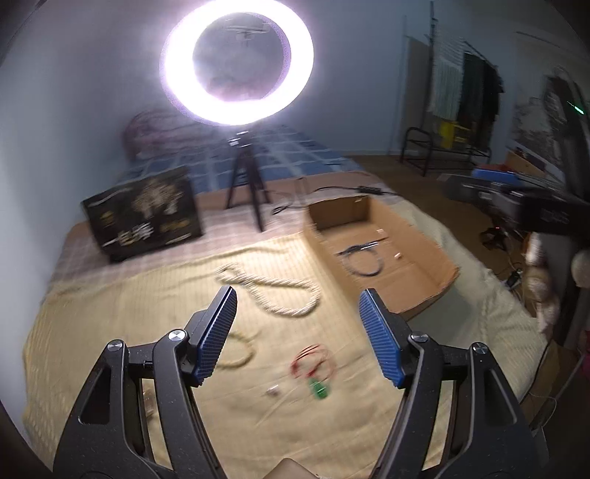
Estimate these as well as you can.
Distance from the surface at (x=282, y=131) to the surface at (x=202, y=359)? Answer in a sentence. My estimate is 145.2cm.
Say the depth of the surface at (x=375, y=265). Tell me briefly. 38.2cm or so.
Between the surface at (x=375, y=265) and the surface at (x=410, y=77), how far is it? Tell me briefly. ~230.8cm
